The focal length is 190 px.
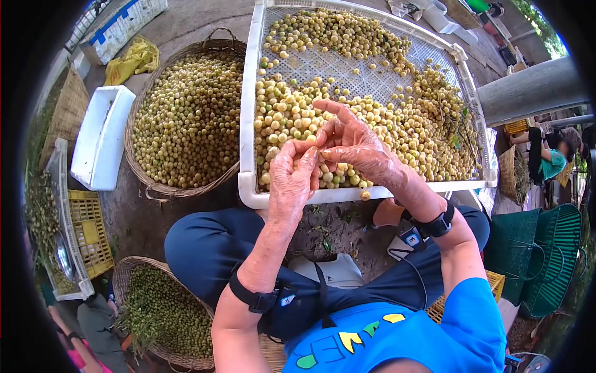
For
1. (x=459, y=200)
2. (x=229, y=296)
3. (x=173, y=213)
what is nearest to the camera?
(x=229, y=296)

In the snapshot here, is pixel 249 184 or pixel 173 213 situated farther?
pixel 173 213

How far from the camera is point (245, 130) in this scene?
315mm

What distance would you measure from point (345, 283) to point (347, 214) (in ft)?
0.973

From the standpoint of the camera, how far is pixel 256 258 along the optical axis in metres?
0.228

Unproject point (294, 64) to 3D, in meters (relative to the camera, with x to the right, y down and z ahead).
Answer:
(-0.043, -0.299, 0.368)

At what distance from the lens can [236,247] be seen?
11.52 inches

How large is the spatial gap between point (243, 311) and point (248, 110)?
333 mm

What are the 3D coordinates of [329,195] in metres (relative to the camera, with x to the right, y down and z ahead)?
(0.028, 0.002, 0.346)

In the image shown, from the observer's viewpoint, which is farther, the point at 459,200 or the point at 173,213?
the point at 459,200

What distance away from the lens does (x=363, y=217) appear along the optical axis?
0.728 metres

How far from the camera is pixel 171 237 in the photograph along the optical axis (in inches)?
9.30

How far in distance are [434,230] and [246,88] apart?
0.419 m

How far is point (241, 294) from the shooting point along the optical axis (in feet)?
0.733

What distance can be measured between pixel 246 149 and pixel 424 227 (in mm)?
326

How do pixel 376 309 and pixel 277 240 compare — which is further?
pixel 376 309

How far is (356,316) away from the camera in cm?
29.8

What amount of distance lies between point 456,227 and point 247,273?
0.324 m

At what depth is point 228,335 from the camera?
0.202 meters

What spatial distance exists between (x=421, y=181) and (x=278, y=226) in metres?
0.199

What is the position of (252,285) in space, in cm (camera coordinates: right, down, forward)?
(-8.0, 12.0, 22.1)

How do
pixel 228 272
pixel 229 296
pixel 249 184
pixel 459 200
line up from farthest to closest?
1. pixel 459 200
2. pixel 249 184
3. pixel 228 272
4. pixel 229 296

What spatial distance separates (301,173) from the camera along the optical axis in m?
0.228
